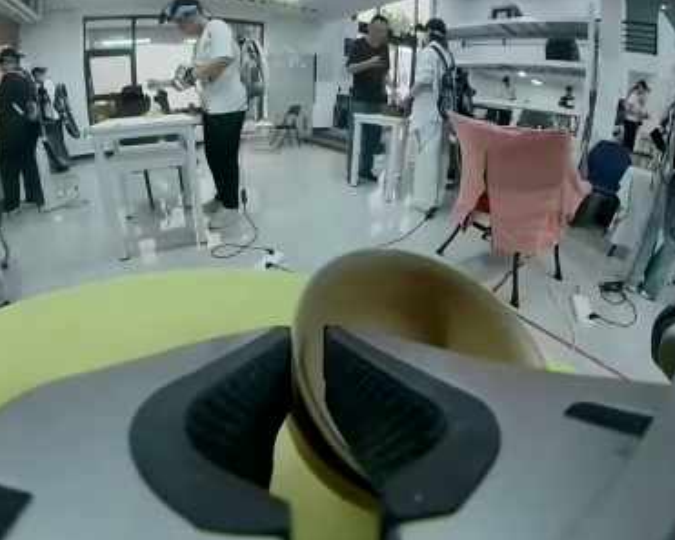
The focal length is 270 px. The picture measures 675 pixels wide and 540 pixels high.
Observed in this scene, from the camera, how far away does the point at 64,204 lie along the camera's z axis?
200.5cm

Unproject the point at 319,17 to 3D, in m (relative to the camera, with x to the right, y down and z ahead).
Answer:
(-0.275, -5.190, 4.169)

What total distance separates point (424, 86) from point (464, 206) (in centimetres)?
115.4

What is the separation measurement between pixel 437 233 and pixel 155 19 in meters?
5.872

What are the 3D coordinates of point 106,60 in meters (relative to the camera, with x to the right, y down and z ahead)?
(-4.170, -3.468, 2.963)

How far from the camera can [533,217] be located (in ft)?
3.717

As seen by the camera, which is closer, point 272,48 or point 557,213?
point 557,213

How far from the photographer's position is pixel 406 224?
2.143 metres

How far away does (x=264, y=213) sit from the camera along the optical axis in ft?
7.054

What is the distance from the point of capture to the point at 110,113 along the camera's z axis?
3.557 m

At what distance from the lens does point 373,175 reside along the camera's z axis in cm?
315.4

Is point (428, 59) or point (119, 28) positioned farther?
point (119, 28)

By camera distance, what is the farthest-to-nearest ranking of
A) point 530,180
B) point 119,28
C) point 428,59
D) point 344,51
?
point 344,51
point 119,28
point 428,59
point 530,180

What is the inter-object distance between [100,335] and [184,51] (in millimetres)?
5985

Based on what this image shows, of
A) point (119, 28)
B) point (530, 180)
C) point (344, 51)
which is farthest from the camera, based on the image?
point (344, 51)

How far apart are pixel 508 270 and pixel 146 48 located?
20.425ft

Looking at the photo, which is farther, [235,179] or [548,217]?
[235,179]

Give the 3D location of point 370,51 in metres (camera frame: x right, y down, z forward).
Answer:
(0.390, -2.176, 2.226)

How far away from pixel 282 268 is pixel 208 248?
1.811 ft

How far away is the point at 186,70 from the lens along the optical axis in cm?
126.4

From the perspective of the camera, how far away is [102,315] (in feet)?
0.691

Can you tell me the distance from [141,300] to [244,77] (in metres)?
1.911

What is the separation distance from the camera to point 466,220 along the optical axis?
4.727ft
